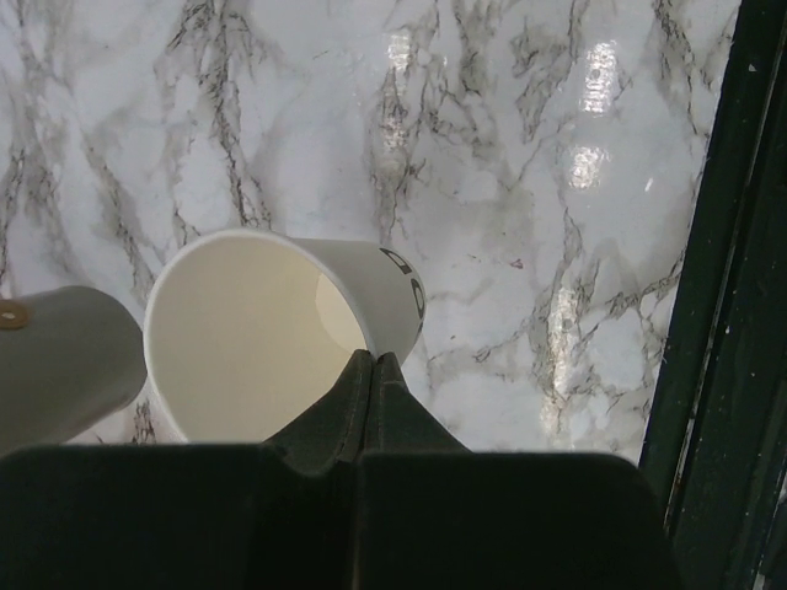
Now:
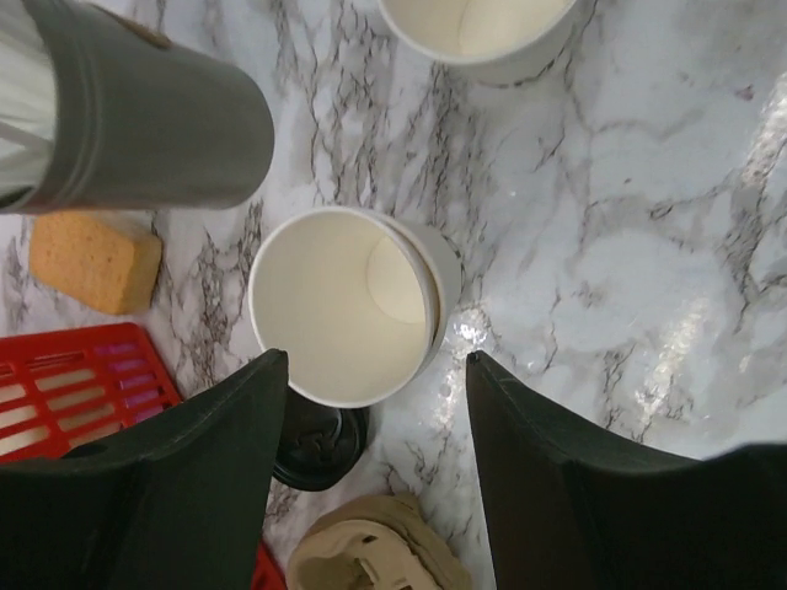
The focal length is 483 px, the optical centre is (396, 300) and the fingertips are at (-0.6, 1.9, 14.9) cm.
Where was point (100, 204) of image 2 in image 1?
out of view
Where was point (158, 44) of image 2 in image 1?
[16, 327]
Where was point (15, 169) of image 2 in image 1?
out of view
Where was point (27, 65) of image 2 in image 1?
out of view
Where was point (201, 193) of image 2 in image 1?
[89, 420]
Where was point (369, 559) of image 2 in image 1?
out of view
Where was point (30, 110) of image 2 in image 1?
out of view
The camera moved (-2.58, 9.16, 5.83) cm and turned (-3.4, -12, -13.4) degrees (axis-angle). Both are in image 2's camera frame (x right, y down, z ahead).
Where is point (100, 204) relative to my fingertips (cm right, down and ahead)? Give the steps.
In image 1: out of view, so can't triangulate
Depth by eye ≈ 25.5 cm
Right of the camera ≈ -15.9 cm
Down from the camera ≈ -5.1 cm
Offset = (right, down, depth) - fingertips = (-15.9, -5.1, 25.5) - (-0.6, 1.9, 14.9) = (-15.3, -7.0, 10.6) cm
Is that point where the fingertips would close? no
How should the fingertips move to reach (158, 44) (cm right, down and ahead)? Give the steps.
In image 1: (16, 327)
Lens distortion: small
Without the rotation = (16, 327) rotated by (3.4, 12, 13.4) degrees = (163, 230)
Parallax in y = 230 - 44 = 186 px
Pixels from centre = 230 - 300 = -70 px
Depth = (focal length * move down - pixels from centre * move ahead) / parallax = (483 * 9.16 - (-70) * 5.83) / 186 = (4424.28 - (-408.1)) / 186 = 4832.38 / 186 = 26.0 cm
Right of the camera ≈ -13.0 cm
Down from the camera ≈ -14.0 cm
Offset = (right, down, depth) - fingertips = (-13.0, -14.0, 26.0) - (-0.6, 1.9, 14.9) = (-12.4, -15.9, 11.1) cm
Is that point where the fingertips would close? no
